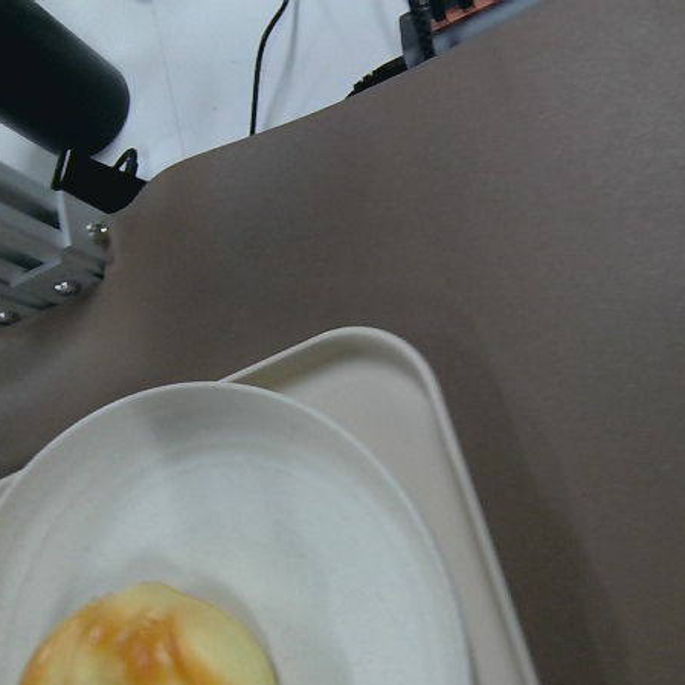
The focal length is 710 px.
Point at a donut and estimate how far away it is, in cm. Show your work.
Location: (148, 664)
Edge pixels: (31, 657), (266, 657)
Span in the image = 266 - 31 = 235 px
Actual span: about 7.6 cm
Depth = focal length * actual span / span in the image = 710 * 7.6 / 235 = 23.0 cm
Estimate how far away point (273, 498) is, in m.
0.24
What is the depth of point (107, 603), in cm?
23.2
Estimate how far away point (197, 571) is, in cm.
24.7
